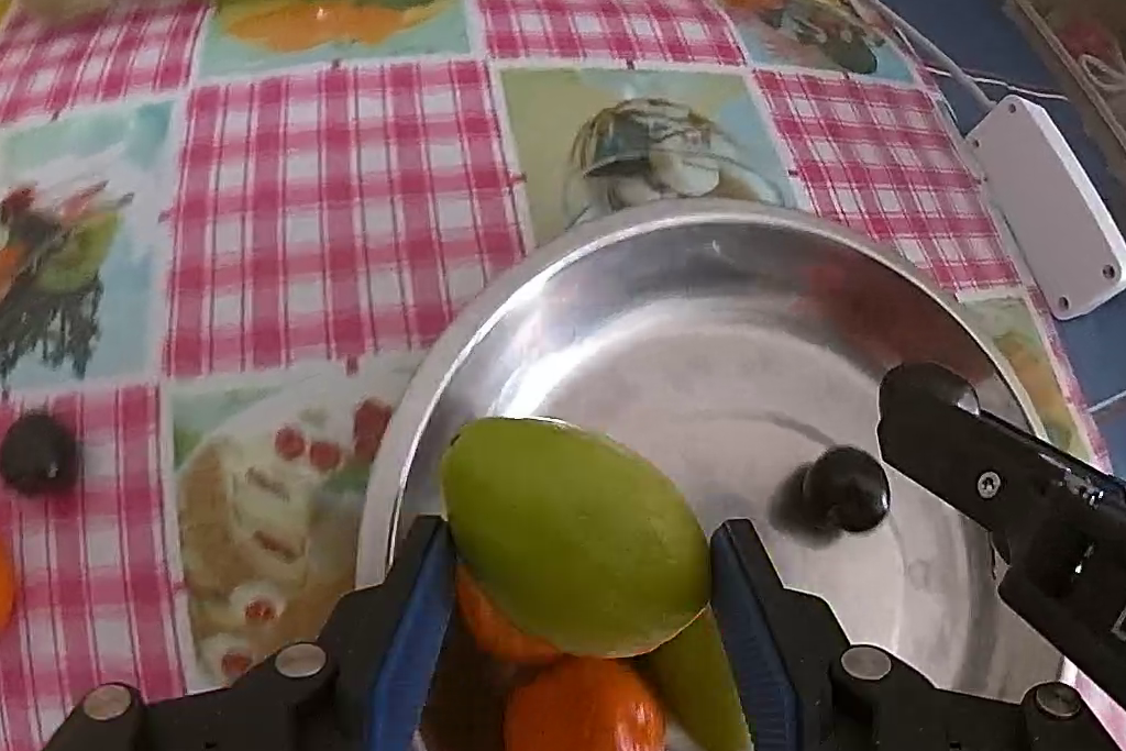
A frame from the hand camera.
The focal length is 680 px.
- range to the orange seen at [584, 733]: 13.4 centimeters
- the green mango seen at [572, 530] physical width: 3.5 centimeters
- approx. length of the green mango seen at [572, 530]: 5.1 centimeters
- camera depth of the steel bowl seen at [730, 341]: 22.0 centimeters
